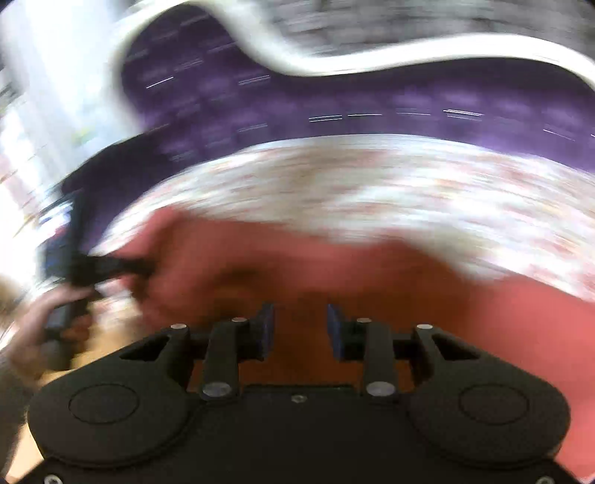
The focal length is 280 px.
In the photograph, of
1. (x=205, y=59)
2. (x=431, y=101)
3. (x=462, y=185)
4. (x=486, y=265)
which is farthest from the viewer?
(x=205, y=59)

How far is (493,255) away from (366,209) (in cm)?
16.4

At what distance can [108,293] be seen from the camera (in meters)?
0.382

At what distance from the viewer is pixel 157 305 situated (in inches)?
12.16

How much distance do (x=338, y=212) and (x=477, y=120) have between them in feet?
1.002

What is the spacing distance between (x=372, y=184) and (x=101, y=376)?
37.5 cm

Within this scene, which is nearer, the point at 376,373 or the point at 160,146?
the point at 376,373

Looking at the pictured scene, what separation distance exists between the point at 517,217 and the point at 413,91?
29.3cm

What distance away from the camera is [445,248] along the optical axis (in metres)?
0.256

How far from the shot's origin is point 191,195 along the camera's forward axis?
523mm

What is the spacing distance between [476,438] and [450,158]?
42.3 cm

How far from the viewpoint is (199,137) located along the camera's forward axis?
67.0cm

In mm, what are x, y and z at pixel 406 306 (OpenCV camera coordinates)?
(85, 47, 209)

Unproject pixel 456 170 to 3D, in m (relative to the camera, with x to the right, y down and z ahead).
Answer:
(0.225, -0.110, 0.343)

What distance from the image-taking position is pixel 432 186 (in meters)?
0.332

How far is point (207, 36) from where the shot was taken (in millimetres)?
505

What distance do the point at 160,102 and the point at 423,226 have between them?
0.705 m

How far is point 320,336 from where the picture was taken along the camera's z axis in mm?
209

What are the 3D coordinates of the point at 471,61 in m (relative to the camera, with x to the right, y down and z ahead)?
(0.286, -0.310, 0.319)

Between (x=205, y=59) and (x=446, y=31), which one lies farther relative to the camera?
(x=205, y=59)

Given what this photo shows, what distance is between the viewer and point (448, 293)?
0.676ft

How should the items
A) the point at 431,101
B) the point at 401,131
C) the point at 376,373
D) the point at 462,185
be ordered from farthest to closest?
the point at 401,131
the point at 431,101
the point at 462,185
the point at 376,373

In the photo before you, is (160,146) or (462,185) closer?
(462,185)
